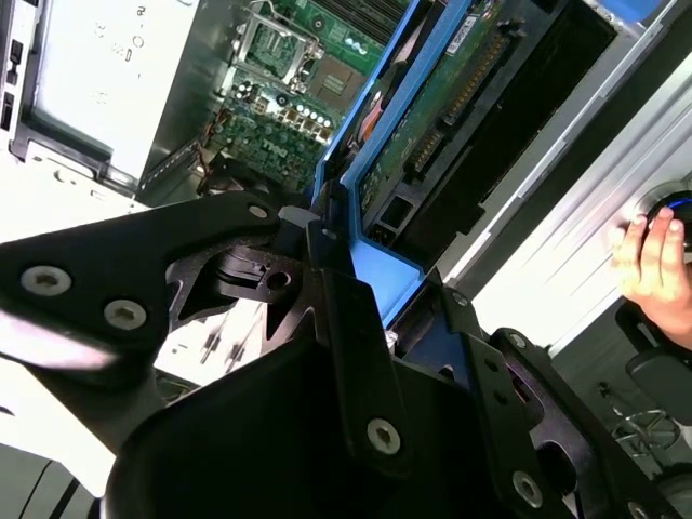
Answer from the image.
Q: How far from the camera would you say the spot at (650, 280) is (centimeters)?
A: Close to 45.8 centimeters.
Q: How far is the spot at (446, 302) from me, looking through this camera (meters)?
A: It's about 0.127 meters away.
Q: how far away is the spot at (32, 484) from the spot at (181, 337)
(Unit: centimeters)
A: That's roughly 89.3 centimeters.
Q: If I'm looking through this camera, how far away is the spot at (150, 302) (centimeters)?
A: Approximately 7.2 centimeters.
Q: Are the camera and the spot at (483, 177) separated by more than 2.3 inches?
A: yes
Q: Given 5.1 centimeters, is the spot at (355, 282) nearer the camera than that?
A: no
